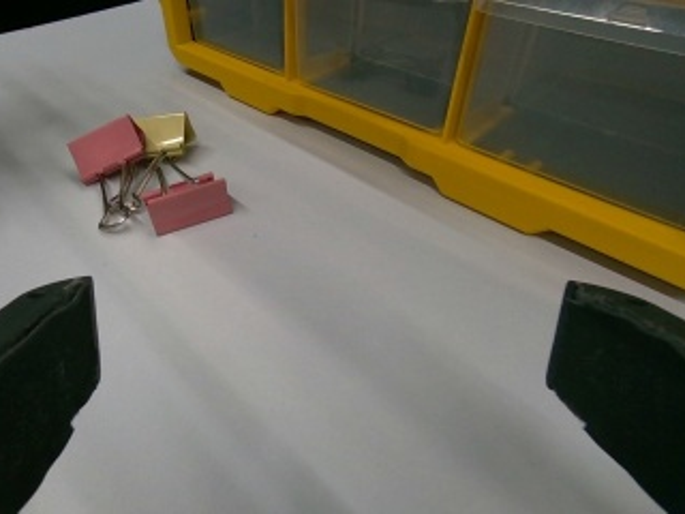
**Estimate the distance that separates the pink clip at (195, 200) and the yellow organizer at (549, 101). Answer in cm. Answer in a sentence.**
A string stretched from the pink clip at (195, 200) to the yellow organizer at (549, 101) would measure 17.0 cm.

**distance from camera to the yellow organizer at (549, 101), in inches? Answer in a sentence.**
The depth of the yellow organizer at (549, 101) is 8.0 in.

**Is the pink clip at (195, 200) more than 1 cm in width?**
yes

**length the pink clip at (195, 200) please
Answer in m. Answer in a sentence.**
End to end, the pink clip at (195, 200) spans about 0.040 m.

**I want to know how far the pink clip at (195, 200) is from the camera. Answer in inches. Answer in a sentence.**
Relative to the camera, the pink clip at (195, 200) sits at a depth of 9.5 in.

